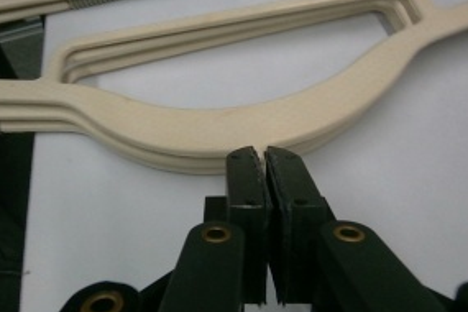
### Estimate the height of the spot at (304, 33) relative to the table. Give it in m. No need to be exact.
0.00

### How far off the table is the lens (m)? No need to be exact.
0.12

